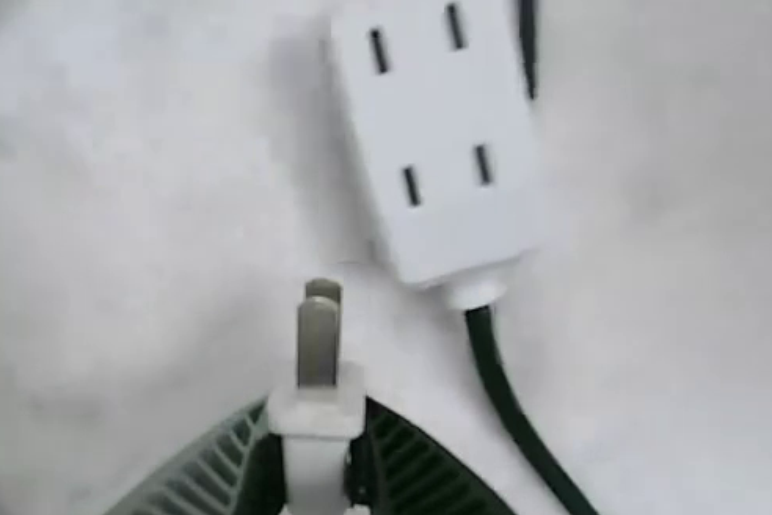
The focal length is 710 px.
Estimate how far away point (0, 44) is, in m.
0.147
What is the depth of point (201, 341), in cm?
16.1
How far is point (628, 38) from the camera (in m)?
0.137
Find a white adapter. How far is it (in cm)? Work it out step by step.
Pixel: (426, 57)
Endpoints: (353, 150), (531, 122)
Size in pixels = sqrt((531 - 353)**2 + (150 - 122)**2) = 180 px
True size ~ 3.2 cm
Distance from the camera = focal length * true size / size in pixels = 710 * 3.2 / 180 = 12.6 cm
